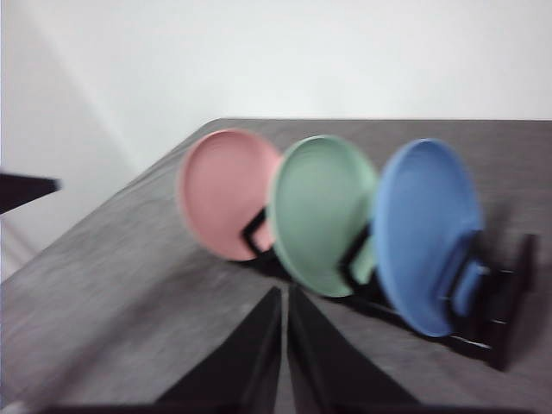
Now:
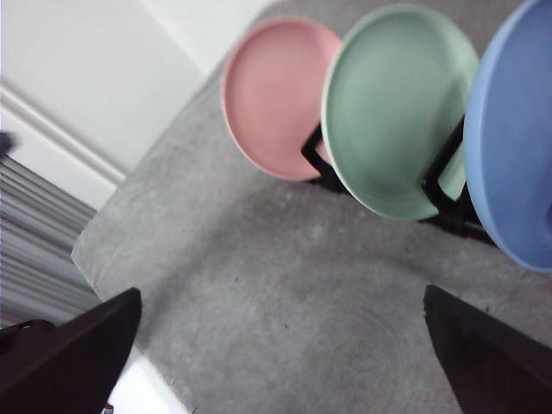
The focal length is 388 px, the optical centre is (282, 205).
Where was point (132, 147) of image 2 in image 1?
[43, 225]
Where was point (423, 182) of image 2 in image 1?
[341, 265]
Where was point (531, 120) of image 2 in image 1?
[415, 225]
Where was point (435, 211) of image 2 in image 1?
[349, 292]
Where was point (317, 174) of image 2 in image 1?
[251, 257]
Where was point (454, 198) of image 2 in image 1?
[362, 283]
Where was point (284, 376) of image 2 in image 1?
out of view
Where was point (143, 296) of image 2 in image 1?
[49, 367]
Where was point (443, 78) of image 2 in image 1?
[356, 193]
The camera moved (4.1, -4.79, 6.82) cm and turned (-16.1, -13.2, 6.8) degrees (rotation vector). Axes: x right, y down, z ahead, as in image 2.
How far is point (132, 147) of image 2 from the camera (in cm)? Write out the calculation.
Match in image 1: (43, 225)
Lens distortion: small
Without the rotation = (43, 225) rotated by (16.1, 13.2, -6.8) degrees = (148, 139)
Parallax in x = 148 - 132 = 16 px
Pixels from centre = 148 - 282 = -134 px
Depth = (focal length · move right - pixels from centre · move ahead) / parallax = (388 · 4.1 - (-134) · 6.82) / 16 = (1590.8 - (-913.88)) / 16 = 2504.68 / 16 = 156.5 cm
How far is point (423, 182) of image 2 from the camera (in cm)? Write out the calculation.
Match in image 1: (341, 265)
Lens distortion: small
Without the rotation = (341, 265) rotated by (16.1, 13.2, -6.8) degrees = (438, 142)
Parallax in y = 142 - 182 = -40 px
Pixels from centre = 142 - 205 = -63 px
Depth = (focal length · move down - pixels from centre · move ahead) / parallax = (388 · (-4.79) - (-63) · 6.82) / (-40) = (-1858.52 - (-429.66)) / (-40) = -1428.86 / (-40) = 35.7 cm
